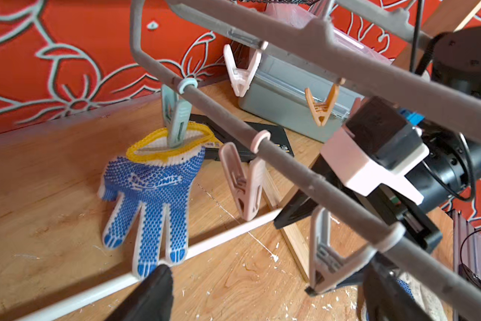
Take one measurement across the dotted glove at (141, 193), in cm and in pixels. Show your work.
True span ~ 10.8 cm
Edge pixels: (100, 183), (188, 206)
Apparent span = sqrt((188 - 100)**2 + (206 - 183)**2) = 91 px
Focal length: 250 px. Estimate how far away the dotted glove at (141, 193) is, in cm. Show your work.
Depth = focal length * true span / apparent span = 250 * 10.8 / 91 = 29.7 cm
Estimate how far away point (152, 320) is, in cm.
8.0
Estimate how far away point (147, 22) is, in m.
0.41
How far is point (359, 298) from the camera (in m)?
0.44
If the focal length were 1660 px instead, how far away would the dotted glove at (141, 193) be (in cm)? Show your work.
Depth = focal length * true span / apparent span = 1660 * 10.8 / 91 = 197.0 cm
